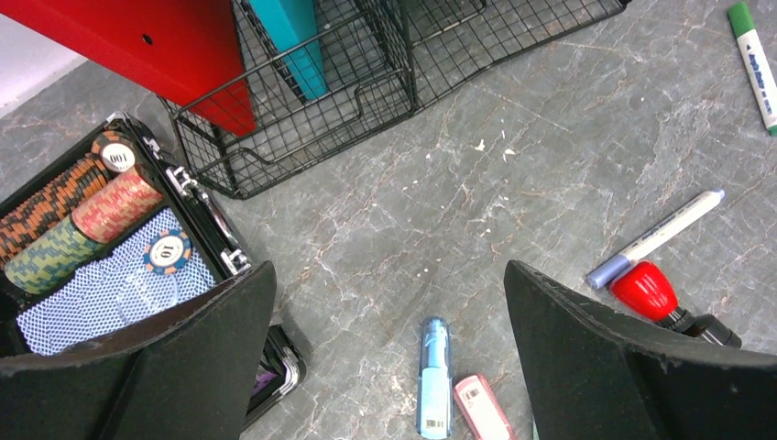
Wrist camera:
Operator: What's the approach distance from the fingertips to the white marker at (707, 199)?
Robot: 122 mm.
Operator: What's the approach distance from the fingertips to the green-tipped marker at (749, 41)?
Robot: 243 mm.
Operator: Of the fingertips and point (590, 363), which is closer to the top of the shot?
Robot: The fingertips.
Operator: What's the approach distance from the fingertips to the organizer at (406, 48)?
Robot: 194 mm.
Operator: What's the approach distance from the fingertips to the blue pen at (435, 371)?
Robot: 20 mm.
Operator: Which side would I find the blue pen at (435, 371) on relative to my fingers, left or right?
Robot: Right.
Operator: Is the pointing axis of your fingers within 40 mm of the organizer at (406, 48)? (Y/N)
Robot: Y.
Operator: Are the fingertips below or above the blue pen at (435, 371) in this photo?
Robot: Above.
